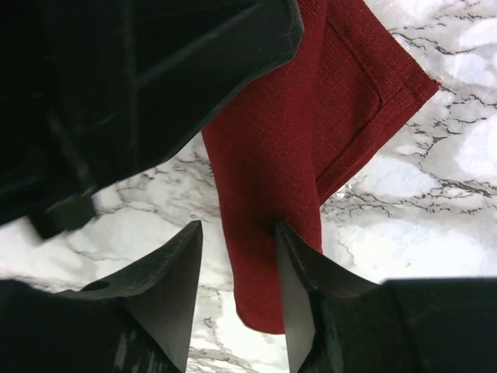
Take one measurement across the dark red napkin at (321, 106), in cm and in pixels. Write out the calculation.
Actual span ≈ 13.7 cm
Edge pixels: (229, 253), (377, 20)
Span in pixels = √((377 − 229)² + (253 − 20)²) = 276 px
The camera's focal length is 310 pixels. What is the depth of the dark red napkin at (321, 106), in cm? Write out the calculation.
Distance from the camera = focal length × actual span ÷ span in pixels = 310 × 13.7 ÷ 276 = 15.4 cm
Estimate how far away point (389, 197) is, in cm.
18.1
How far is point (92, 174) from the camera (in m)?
0.055
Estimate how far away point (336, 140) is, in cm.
16.3
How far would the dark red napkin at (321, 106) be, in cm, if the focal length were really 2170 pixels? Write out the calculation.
Distance from the camera = focal length × actual span ÷ span in pixels = 2170 × 13.7 ÷ 276 = 107.7 cm
